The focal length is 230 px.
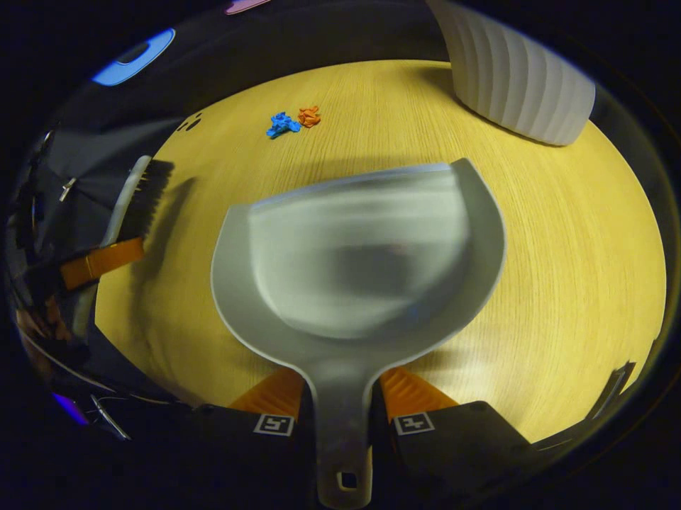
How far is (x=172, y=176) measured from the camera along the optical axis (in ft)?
1.035

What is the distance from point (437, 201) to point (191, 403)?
341 mm

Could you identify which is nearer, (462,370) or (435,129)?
(462,370)

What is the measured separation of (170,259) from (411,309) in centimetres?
28.6

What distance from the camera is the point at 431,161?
0.595 ft

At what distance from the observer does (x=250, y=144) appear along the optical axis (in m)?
0.266

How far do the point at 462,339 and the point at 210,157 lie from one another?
1.348ft

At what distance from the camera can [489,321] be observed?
125mm

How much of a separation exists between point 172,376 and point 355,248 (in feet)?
0.908

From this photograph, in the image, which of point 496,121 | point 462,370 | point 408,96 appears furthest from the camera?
point 408,96

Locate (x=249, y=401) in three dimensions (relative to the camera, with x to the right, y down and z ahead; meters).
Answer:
(-0.043, 0.078, 0.079)

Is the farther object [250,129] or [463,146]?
[250,129]

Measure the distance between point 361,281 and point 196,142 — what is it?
45.0 cm

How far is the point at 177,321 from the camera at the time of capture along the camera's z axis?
20.0cm

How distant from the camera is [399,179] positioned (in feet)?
0.535

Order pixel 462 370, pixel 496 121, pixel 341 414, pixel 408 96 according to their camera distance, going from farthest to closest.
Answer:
pixel 408 96
pixel 496 121
pixel 462 370
pixel 341 414

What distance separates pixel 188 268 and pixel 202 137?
331 mm

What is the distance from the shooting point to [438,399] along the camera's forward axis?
7.8cm

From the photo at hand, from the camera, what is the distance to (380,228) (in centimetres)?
16.5

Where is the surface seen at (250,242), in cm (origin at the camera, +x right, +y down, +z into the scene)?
(-7.9, -1.3, 18.8)

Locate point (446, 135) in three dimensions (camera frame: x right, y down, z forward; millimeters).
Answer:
(110, -142, 188)

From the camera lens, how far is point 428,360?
128mm

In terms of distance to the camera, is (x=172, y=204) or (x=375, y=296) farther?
(x=172, y=204)
